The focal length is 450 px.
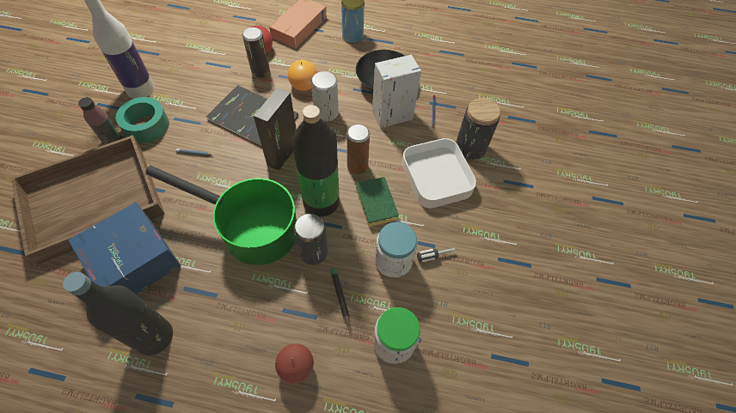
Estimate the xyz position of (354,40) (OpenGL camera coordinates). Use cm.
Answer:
(-4.1, 50.2, -136.1)

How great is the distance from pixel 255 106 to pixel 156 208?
0.380m

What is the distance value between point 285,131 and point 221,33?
0.536 meters

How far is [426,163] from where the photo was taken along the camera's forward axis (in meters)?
1.145

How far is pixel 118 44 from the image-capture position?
1084 mm

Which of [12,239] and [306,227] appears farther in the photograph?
[12,239]

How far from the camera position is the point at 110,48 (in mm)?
1085

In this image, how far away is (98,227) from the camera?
3.065 feet

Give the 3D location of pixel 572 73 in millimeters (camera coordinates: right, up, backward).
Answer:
(606, 396, -1336)

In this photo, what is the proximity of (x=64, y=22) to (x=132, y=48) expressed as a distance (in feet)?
1.494

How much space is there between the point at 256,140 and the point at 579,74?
95.9 cm

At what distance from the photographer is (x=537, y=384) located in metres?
0.881

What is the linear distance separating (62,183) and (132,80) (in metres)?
0.314

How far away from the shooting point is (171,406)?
2.755 feet

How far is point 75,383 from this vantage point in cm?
85.5

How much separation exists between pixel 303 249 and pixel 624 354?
69.3 centimetres

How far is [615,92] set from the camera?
130.1cm

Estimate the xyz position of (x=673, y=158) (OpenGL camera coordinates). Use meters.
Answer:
(0.805, 0.127, -1.183)

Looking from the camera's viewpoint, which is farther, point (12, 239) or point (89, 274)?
point (12, 239)

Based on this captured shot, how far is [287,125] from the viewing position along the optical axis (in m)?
1.064
